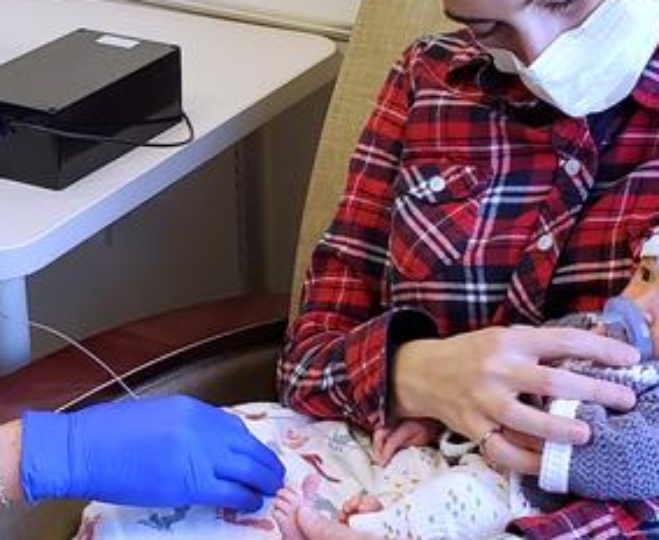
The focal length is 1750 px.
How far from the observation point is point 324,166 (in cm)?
172

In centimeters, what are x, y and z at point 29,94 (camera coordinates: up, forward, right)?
(17, 163, -28)

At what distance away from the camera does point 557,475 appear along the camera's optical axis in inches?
50.2

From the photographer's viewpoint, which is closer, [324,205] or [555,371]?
[555,371]

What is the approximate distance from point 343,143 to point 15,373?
406 millimetres

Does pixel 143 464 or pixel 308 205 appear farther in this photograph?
pixel 308 205

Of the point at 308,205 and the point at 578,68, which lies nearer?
the point at 578,68

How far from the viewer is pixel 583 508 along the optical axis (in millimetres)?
1264

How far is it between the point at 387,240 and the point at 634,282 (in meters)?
0.27

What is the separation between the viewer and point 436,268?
1.47 meters

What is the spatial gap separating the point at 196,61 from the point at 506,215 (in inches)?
22.7

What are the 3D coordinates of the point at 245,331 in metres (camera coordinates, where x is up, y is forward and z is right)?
(-0.06, 1.66, -0.08)

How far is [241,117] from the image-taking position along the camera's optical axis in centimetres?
179

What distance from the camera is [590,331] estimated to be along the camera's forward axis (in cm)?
133

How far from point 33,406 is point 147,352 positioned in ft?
0.52

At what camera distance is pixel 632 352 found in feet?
4.23

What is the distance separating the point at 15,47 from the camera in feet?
6.36

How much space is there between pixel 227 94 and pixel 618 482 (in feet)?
2.41

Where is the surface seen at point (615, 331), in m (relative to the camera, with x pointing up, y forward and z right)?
(-0.04, 1.32, 0.21)

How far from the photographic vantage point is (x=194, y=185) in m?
2.17

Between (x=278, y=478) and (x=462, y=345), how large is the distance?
0.18 m
